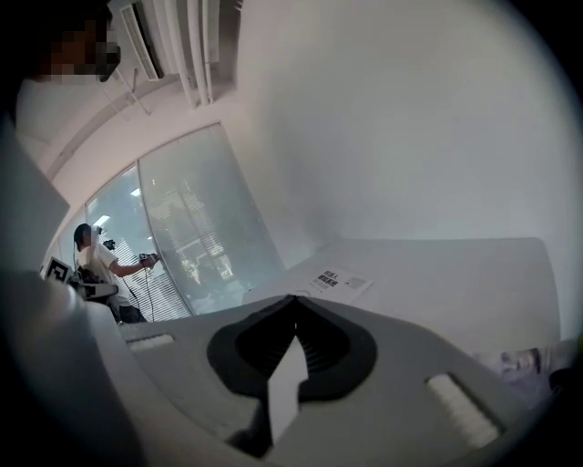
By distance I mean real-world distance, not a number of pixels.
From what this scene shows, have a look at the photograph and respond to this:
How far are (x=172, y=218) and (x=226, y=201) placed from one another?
54.6 centimetres

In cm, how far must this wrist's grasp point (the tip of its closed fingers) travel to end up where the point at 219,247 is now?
126.8

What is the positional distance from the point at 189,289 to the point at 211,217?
0.725 m

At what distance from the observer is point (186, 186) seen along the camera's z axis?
107.7 centimetres

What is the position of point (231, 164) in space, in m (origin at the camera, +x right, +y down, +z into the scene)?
(-0.602, -0.643, 1.209)

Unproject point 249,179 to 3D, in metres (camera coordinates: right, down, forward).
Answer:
(-0.426, -0.492, 1.248)

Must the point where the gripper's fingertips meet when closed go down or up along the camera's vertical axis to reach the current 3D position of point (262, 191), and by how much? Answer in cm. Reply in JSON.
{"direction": "up", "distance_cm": 40.8}

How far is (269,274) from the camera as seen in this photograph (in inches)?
51.63

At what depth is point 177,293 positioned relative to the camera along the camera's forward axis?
101.5 cm

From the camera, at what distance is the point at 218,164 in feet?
3.835

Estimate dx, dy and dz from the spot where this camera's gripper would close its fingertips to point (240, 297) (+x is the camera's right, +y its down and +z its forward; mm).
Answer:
(-514, 606, 1113)

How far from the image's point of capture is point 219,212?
1.181 meters

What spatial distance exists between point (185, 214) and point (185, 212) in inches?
0.67

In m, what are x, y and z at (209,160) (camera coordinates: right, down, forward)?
(-0.815, -0.687, 1.142)

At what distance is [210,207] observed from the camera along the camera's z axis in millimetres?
1154

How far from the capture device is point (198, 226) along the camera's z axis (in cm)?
111.7

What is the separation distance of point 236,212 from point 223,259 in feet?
1.476

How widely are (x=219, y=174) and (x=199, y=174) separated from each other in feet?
0.623

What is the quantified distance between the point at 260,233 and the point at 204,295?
0.822 m

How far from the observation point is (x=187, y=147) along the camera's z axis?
3.476 feet

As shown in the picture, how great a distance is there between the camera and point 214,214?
3.822ft
